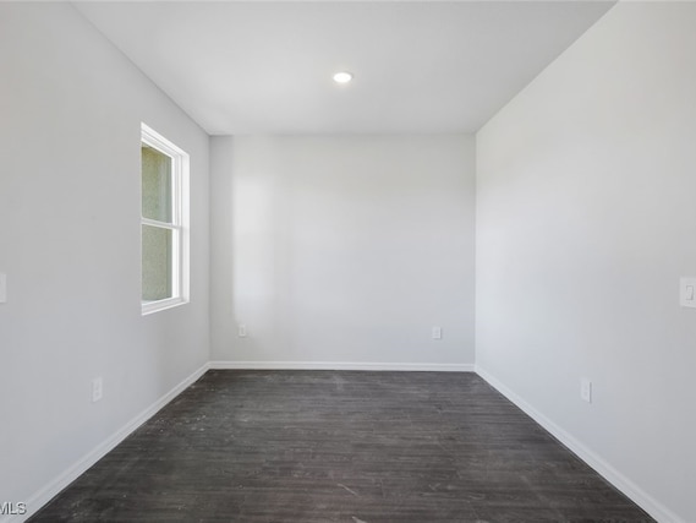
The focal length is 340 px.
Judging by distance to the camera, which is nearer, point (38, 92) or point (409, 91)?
point (38, 92)

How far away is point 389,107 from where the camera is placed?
2882 millimetres

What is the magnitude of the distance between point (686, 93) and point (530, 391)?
202 centimetres

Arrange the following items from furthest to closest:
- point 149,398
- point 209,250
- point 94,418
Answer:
point 209,250, point 149,398, point 94,418

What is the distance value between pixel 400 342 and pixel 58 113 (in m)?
3.22

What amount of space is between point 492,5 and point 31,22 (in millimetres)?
2187

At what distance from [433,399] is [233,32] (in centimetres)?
299

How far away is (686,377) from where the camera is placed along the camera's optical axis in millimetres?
1463

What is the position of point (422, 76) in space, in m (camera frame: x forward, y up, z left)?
(2.40, 1.31, -0.52)

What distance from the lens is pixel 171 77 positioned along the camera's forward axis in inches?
92.6

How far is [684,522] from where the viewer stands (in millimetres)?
1472

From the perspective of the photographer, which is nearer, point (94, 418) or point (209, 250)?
point (94, 418)

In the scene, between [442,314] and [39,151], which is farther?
[442,314]

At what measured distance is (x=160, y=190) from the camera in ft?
9.35

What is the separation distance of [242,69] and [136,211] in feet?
3.96

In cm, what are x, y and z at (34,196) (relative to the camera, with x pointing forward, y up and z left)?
(147, 30, 143)

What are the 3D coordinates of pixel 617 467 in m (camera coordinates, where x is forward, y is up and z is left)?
(1.81, -1.07, -1.39)

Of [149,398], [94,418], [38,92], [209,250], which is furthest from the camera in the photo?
[209,250]

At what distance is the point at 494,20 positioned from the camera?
6.06ft

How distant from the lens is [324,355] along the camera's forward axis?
3558 millimetres

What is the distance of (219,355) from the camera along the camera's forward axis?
3529 mm

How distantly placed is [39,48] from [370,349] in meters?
3.28

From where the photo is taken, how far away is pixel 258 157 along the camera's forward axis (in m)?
3.53
